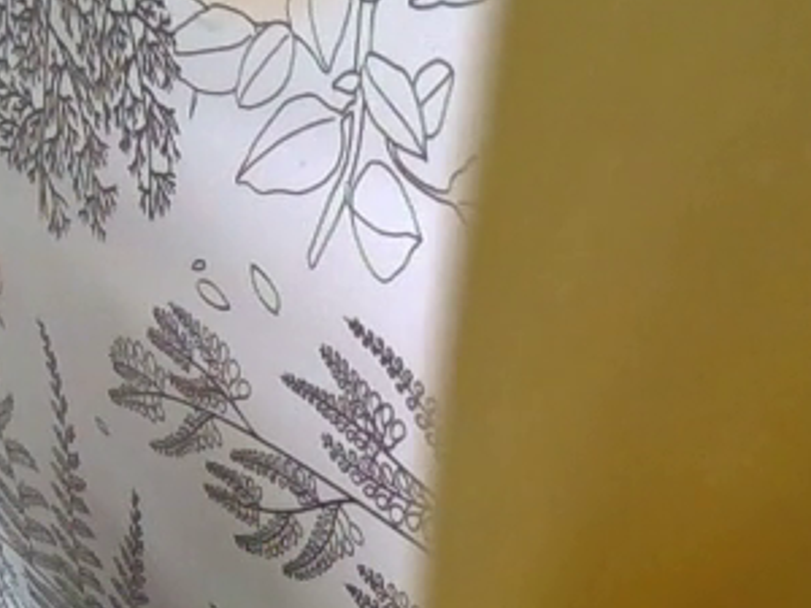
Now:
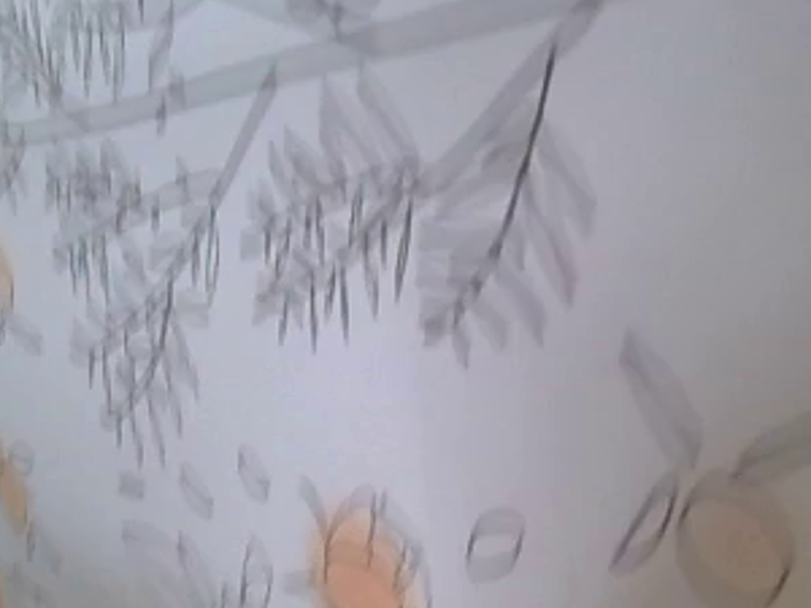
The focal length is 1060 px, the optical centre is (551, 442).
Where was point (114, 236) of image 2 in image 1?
out of view
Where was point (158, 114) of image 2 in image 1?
out of view
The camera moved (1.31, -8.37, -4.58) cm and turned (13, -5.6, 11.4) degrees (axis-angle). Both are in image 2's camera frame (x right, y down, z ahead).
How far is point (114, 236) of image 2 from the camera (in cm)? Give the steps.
Same point in image 1: out of view, so can't triangulate
Estimated depth: about 12.9 cm
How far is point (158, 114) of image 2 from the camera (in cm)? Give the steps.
Same point in image 1: out of view, so can't triangulate
Estimated depth: about 11.4 cm
